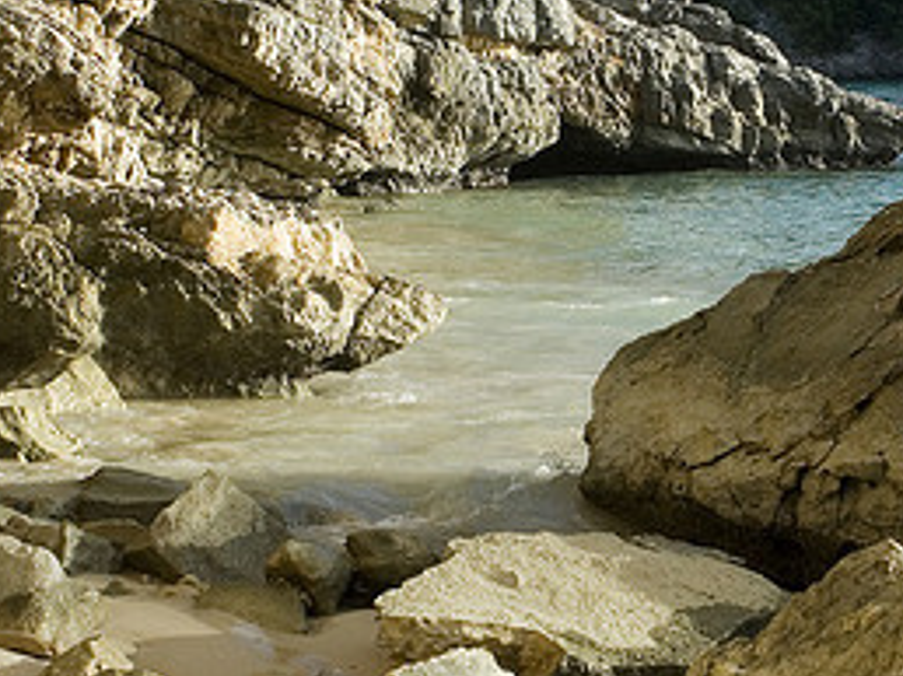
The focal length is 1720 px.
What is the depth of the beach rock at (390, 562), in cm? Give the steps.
Opposite edges: (345, 545), (448, 545)
Physical size: about 36.6 cm
Size in the image = 448 - 345 = 103 px
Depth = focal length * physical size / size in the image = 1720 * 36.6 / 103 = 611.2 cm
